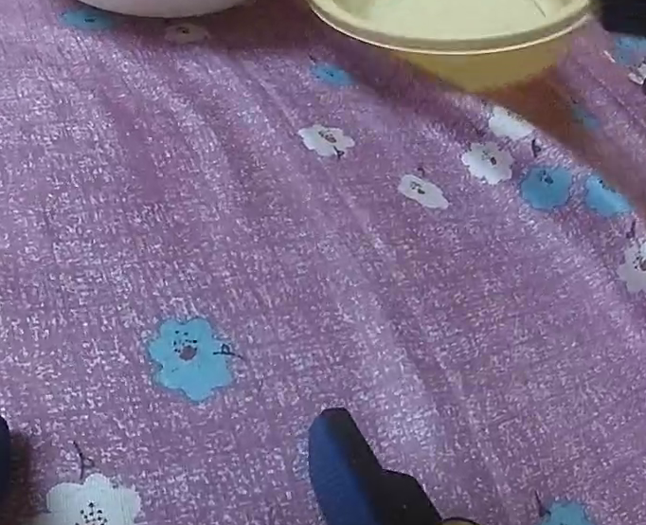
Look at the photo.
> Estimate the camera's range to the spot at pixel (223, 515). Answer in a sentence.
The spot at pixel (223, 515) has a depth from the camera of 5in.
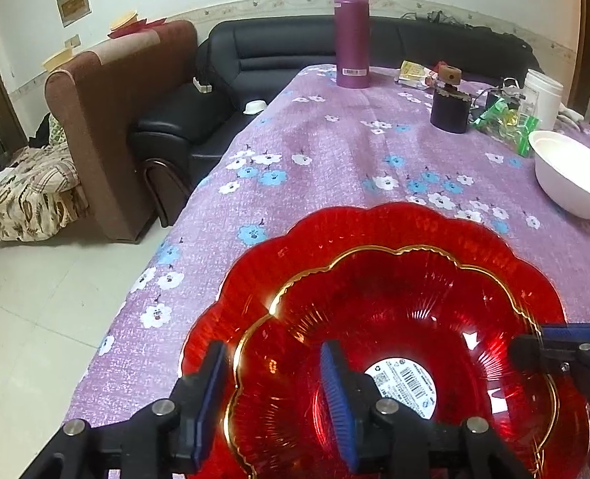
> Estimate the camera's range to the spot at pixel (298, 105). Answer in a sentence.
The spot at pixel (298, 105) has a depth from the camera of 16in.
